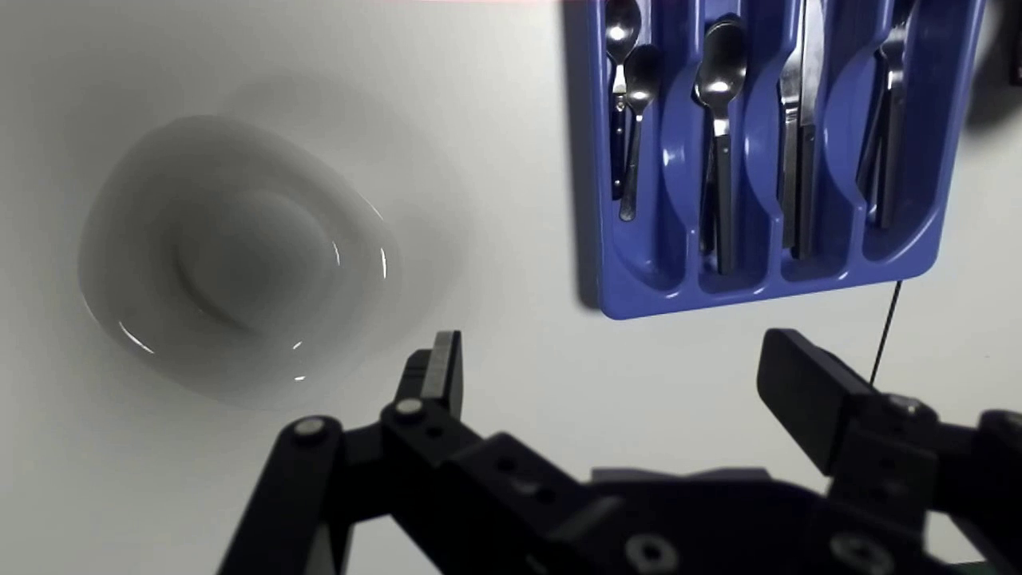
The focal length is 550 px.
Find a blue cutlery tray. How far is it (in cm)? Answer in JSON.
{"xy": [650, 308], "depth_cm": 43.6}
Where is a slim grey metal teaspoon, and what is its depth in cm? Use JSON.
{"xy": [635, 127], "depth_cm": 42.3}
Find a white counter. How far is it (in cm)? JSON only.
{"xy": [511, 199], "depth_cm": 44.2}
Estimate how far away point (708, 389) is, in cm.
53.2
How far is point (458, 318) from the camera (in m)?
0.47
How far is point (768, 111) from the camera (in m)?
0.43
